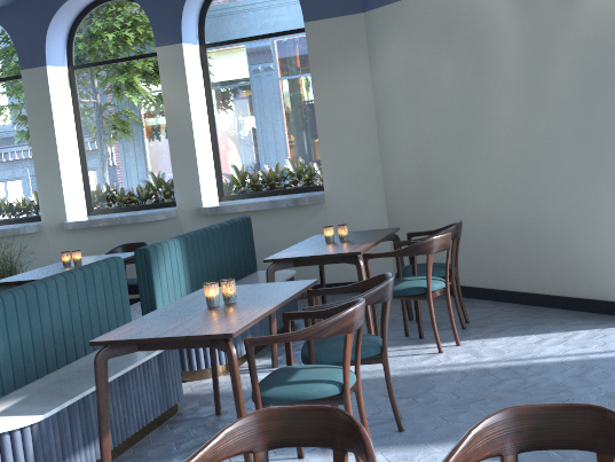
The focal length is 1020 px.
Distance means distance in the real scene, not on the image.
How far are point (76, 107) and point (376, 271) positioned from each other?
3.88 m

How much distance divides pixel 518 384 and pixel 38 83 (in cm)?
680

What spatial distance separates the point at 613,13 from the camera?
716cm

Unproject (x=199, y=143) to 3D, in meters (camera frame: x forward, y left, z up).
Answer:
(10.49, 1.12, 0.90)

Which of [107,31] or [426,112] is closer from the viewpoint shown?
[426,112]

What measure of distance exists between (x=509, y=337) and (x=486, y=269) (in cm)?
161

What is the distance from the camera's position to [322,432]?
2.83 m

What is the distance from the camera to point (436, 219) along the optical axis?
30.3ft

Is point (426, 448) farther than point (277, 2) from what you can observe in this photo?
No

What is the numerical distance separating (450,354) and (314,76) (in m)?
3.97

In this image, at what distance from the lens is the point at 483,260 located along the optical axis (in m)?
8.77

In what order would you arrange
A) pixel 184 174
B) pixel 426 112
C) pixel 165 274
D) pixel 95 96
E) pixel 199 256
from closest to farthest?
pixel 165 274
pixel 199 256
pixel 426 112
pixel 184 174
pixel 95 96

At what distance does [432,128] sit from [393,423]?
4218 millimetres

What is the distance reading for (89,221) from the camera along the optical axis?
34.3 feet

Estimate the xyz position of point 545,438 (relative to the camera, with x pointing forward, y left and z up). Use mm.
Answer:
(2612, -595, -520)

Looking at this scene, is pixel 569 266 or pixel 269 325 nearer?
pixel 269 325

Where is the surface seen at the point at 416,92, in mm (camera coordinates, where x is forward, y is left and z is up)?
(9232, -975, 1250)

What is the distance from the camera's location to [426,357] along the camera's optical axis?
22.6 feet

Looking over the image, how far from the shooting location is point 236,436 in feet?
9.31

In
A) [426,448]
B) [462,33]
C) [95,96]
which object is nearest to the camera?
[426,448]

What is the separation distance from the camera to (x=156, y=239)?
34.8ft

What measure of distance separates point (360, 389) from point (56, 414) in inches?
55.7

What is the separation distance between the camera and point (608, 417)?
2.55m
